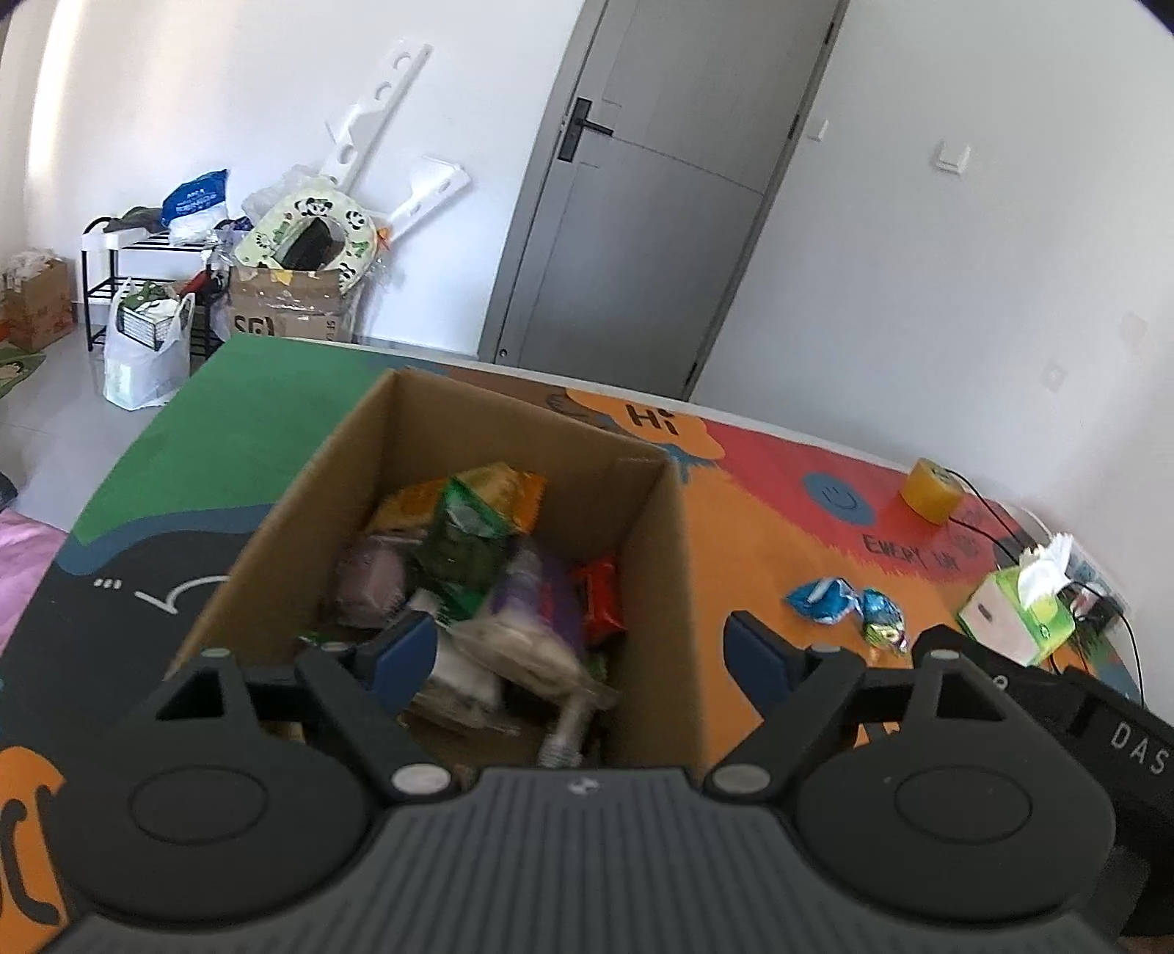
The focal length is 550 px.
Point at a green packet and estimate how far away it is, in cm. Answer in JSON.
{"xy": [462, 555], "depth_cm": 22.2}
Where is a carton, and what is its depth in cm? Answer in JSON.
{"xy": [275, 303], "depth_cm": 133.0}
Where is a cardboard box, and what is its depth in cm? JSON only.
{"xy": [613, 492], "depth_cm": 27.9}
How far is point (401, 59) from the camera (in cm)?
119.4
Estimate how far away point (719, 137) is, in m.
1.505
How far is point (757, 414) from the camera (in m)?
1.631
